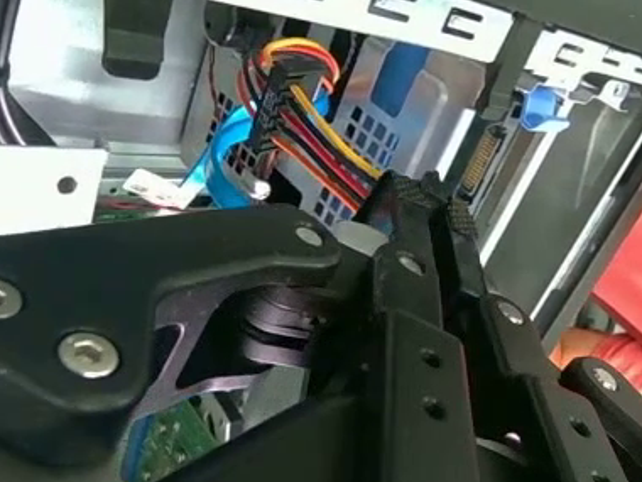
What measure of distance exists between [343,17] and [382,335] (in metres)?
0.06

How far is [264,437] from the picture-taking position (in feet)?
0.25

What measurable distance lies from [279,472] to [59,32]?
9.50 inches

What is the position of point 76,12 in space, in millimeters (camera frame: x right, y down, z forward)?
(-93, -88, 266)

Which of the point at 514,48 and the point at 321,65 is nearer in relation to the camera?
the point at 514,48

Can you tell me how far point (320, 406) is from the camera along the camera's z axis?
0.08 m

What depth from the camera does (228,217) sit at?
0.11m

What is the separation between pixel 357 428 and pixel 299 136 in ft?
0.34

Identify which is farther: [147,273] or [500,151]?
[500,151]

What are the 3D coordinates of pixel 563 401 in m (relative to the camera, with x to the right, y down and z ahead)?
(0.035, 0.023, 0.095)

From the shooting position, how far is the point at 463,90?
200mm

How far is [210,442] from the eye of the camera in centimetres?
35.2

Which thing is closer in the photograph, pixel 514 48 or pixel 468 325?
pixel 468 325

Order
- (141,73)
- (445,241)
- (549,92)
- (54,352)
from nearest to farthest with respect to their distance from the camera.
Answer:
(54,352), (141,73), (445,241), (549,92)

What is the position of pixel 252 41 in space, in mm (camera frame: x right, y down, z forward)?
(-26, -77, 264)

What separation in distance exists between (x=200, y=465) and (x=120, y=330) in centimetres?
1.8

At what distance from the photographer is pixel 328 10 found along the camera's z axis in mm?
119

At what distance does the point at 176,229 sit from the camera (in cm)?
9.8

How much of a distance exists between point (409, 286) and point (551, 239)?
17.5 cm

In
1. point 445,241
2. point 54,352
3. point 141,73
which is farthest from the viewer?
point 445,241

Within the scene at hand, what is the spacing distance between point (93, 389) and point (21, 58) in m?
0.23

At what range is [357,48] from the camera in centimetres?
23.1

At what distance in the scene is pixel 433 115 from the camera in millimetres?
208
